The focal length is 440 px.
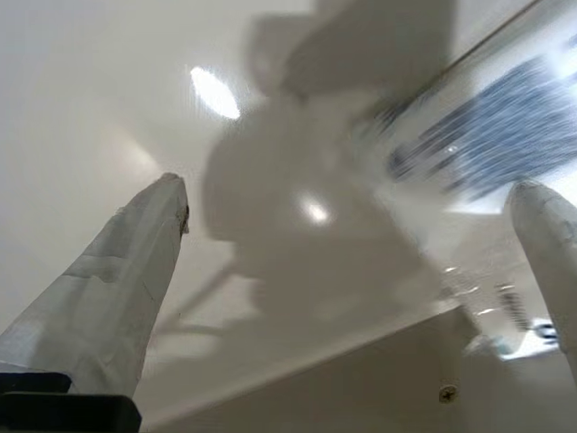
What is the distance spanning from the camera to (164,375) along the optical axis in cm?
26.2

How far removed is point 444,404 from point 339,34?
14.5 cm

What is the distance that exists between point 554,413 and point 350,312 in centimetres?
9.1

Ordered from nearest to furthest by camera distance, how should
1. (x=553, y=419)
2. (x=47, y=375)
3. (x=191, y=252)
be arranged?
(x=47, y=375) < (x=553, y=419) < (x=191, y=252)

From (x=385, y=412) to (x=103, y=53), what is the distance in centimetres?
18.1

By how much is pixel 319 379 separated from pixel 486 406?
8.7 cm

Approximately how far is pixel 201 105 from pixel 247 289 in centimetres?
9.1

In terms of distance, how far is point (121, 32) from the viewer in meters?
0.15

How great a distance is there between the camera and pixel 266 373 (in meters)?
0.25

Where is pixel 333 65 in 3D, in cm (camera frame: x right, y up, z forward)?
(1.5, 5.0, 14.7)

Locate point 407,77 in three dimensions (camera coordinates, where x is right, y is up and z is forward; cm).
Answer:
(4.0, 4.6, 14.4)

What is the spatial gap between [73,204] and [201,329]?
0.09m

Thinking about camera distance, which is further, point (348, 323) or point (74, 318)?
point (348, 323)

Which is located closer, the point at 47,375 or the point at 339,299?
the point at 47,375

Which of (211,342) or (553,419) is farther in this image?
(211,342)

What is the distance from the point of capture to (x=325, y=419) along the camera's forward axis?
205 mm

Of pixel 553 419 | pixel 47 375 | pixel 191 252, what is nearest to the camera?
pixel 47 375

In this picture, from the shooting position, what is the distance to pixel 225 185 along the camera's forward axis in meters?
0.18

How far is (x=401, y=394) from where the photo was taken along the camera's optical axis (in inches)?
7.33

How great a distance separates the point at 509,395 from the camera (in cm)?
15.7

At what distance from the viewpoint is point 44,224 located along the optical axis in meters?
0.21

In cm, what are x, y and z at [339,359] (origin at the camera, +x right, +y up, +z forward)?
(2.6, -7.3, 22.3)

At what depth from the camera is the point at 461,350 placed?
0.18 metres
